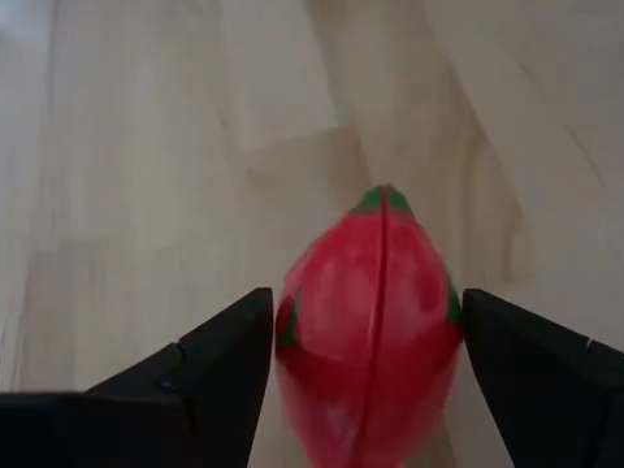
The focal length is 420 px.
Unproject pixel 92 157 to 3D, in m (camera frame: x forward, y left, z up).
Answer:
(0.197, 0.100, 0.035)

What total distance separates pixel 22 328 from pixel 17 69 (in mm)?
151

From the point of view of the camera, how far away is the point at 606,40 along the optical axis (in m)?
0.17

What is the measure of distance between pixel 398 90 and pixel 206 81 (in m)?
0.09

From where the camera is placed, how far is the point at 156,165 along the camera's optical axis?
187 millimetres

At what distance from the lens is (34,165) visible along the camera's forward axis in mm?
201

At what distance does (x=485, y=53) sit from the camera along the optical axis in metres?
0.18

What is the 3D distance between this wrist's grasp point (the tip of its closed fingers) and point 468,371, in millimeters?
46

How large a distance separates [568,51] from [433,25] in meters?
0.06

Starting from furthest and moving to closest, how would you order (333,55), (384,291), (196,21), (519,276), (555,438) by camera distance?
(196,21), (333,55), (519,276), (384,291), (555,438)

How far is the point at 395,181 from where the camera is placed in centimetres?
16.2

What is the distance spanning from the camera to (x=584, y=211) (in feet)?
0.47

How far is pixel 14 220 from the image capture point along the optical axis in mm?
189

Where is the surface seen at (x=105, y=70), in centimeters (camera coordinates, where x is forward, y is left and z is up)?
(22.1, 10.6, 8.4)

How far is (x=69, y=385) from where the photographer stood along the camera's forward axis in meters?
0.15

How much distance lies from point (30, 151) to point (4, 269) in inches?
2.40

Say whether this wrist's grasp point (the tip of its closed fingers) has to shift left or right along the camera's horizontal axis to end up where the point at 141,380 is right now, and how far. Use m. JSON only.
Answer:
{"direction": "left", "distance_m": 0.040}

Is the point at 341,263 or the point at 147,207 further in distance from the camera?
the point at 147,207

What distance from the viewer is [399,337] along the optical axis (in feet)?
0.30

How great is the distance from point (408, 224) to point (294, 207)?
0.225ft

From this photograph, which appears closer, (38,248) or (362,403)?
(362,403)

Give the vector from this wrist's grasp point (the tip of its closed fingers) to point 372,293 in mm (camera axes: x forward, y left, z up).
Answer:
(-16, 2, 7)

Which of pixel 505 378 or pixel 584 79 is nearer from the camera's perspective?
pixel 505 378

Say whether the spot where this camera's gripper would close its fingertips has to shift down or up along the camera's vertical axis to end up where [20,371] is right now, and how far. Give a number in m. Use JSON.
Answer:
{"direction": "down", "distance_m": 0.030}

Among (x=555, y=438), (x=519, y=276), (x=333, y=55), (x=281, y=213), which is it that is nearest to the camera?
(x=555, y=438)

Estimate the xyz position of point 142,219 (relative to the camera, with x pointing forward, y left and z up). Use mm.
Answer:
(177, 70, 6)
